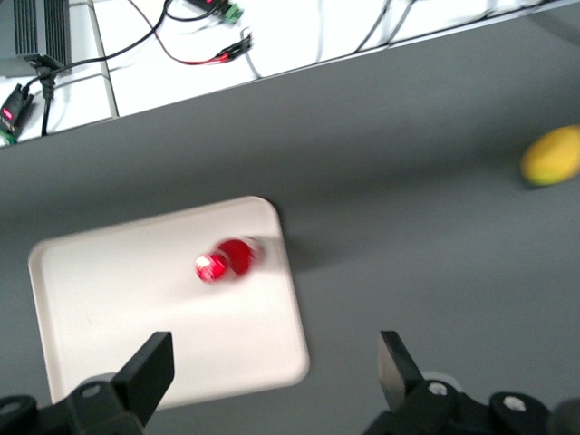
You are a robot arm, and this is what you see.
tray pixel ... 118,308
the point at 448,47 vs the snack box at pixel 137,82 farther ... Not in the image.
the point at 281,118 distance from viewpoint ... 50.8 centimeters.
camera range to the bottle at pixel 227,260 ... 41.0 centimeters.
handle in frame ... 0.
